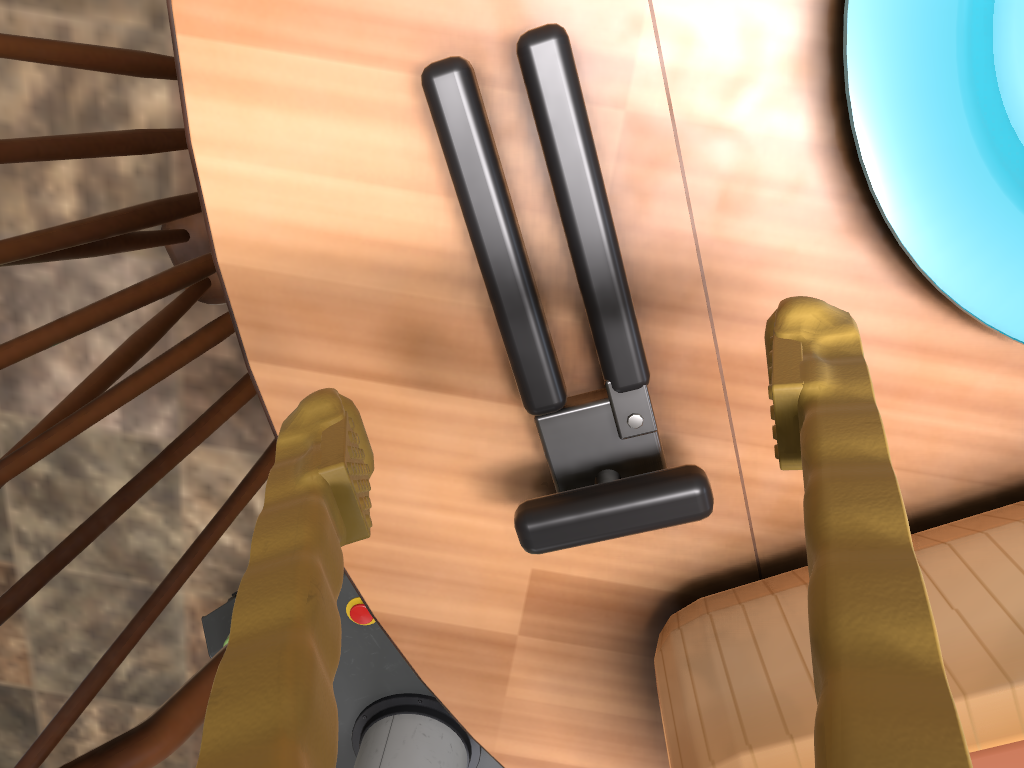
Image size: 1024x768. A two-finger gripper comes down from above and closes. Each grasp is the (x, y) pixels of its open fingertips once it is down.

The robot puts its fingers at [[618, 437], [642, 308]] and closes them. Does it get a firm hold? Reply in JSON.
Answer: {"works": false, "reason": "finger_hits_object"}

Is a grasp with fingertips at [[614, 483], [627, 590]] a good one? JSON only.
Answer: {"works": false, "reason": "finger_hits_object"}

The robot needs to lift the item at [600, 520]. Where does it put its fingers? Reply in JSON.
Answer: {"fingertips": [[540, 410], [659, 538]]}

